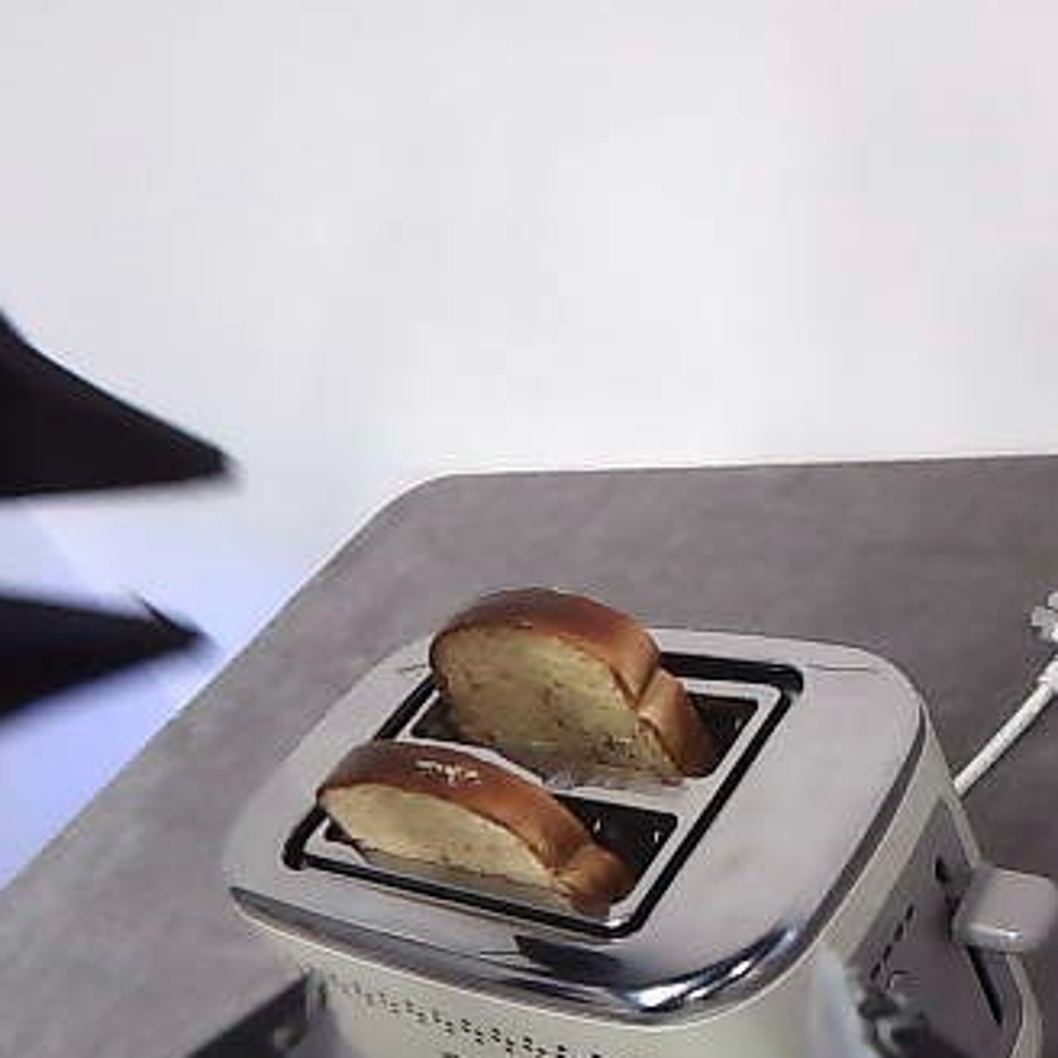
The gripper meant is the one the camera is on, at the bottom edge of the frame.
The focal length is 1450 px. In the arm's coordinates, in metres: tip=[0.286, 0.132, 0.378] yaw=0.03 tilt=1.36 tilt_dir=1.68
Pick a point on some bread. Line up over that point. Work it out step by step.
Bread: pixel (553, 678)
Where the gripper would land: below the image
Error right in the image ≈ -0.066 m
Error up in the image ≈ 0.325 m
Image right, in the arm's axes = (cos(yaw), sin(yaw)) = (cos(0.03), sin(0.03)) = (1.000, 0.030)
Image up, in the arm's axes = (-sin(yaw), cos(yaw)) = (-0.030, 1.000)
Move = error right × image right + error up × image up = -0.066 × (1.000, 0.030) + 0.325 × (-0.030, 1.000) = (-0.076, 0.323) m
Goal = tip + move = (0.286, 0.132) + (-0.076, 0.323) = (0.210, 0.455) m
Length of the move = √((-0.076)² + 0.323²) = 0.332 m
Lined up before the move (within 0.02 m)? 0.332 ≥ 0.02, so no
